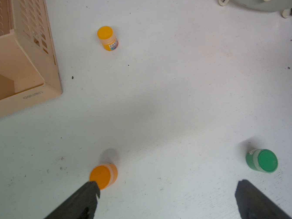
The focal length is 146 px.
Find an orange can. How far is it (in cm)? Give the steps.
Location: (105, 176)
Endpoints: (98, 165), (109, 185)
Apparent span = sqrt((109 - 98)**2 + (185 - 165)**2) = 23 px
Physical span ~ 3.2 cm
Depth = focal length * physical span / apparent span = 146 * 3.2 / 23 = 20.3 cm
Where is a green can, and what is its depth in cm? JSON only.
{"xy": [263, 160], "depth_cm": 22.7}
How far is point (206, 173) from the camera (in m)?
0.252
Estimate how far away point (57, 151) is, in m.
0.259
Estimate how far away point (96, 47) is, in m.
0.322
